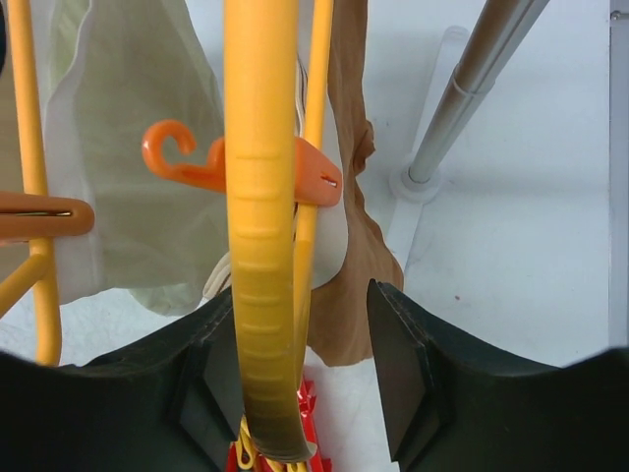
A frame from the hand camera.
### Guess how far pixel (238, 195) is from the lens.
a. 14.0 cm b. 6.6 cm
b

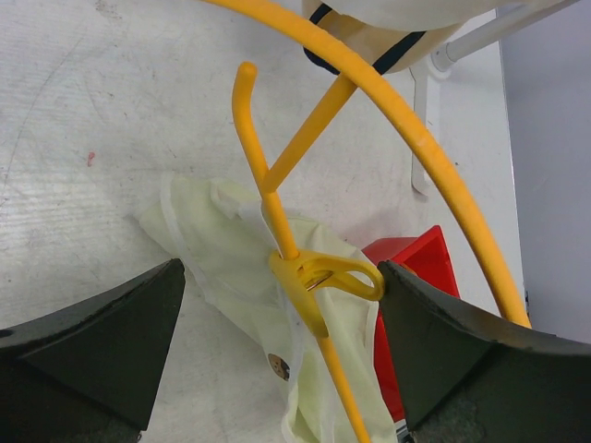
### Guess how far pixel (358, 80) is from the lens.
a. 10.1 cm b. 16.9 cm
a

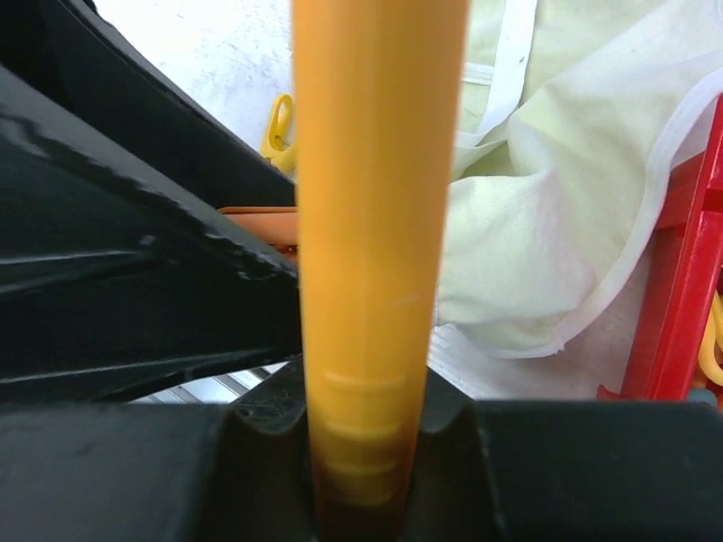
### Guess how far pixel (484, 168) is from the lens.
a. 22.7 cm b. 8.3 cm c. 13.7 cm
a

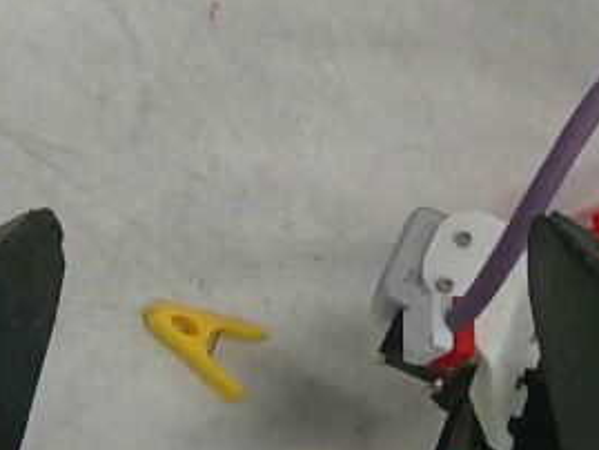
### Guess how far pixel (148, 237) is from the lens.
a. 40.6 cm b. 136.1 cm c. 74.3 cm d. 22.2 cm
a

